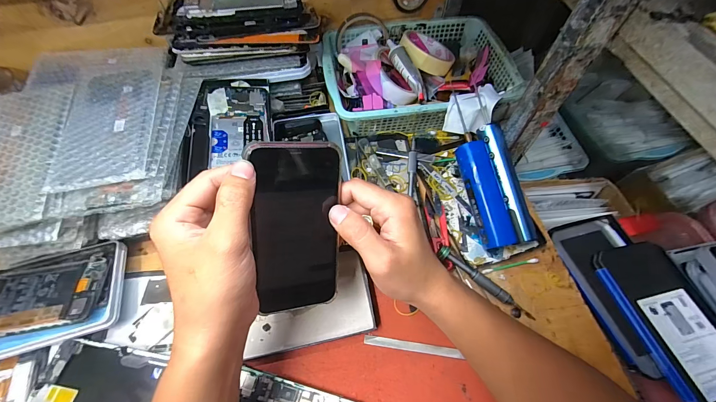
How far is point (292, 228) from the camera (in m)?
0.259
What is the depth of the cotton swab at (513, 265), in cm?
37.3
